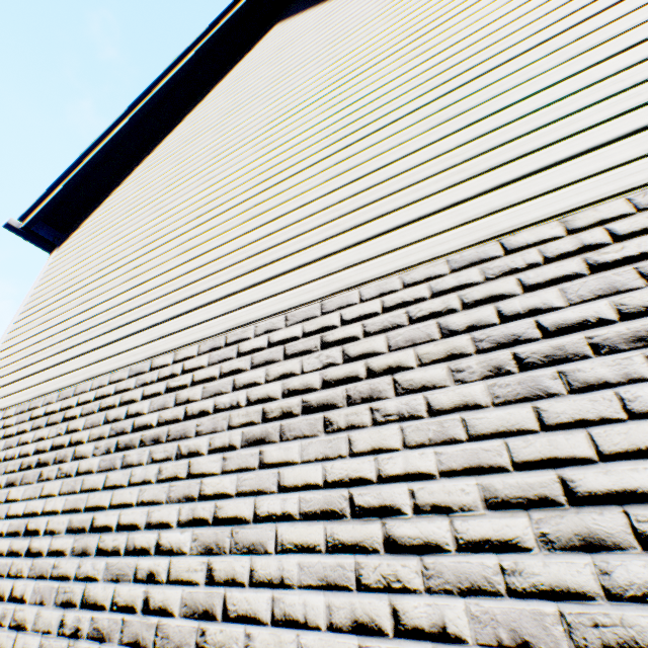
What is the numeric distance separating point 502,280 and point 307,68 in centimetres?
413

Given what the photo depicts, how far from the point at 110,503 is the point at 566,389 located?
2553 mm

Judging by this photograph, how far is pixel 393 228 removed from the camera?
202cm

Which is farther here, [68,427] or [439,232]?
[68,427]

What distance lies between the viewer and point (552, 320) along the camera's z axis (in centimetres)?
133

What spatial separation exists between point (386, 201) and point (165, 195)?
11.3ft

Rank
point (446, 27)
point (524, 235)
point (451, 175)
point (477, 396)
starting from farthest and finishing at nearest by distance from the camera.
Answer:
point (446, 27)
point (451, 175)
point (524, 235)
point (477, 396)

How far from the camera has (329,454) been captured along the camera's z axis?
1.51 metres

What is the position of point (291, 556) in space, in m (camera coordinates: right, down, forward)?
(-0.14, 0.99, 1.38)

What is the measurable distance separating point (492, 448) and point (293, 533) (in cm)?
91

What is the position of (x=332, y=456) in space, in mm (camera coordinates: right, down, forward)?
(40, 613, 1503)

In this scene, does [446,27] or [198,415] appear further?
[446,27]

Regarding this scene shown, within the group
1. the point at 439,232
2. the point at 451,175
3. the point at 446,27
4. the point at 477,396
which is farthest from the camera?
the point at 446,27

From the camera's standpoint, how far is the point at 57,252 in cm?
559

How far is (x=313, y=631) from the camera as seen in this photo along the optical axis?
121 cm

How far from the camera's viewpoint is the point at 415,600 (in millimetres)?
1114

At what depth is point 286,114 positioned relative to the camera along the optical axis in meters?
3.71

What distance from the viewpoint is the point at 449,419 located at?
1340 mm

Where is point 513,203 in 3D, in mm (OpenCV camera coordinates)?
(993, -633, 1695)

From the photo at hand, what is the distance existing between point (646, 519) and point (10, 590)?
3.39 meters

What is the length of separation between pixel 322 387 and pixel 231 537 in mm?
827

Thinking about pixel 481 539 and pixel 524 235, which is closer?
pixel 481 539

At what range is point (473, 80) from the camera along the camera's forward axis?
2.36m
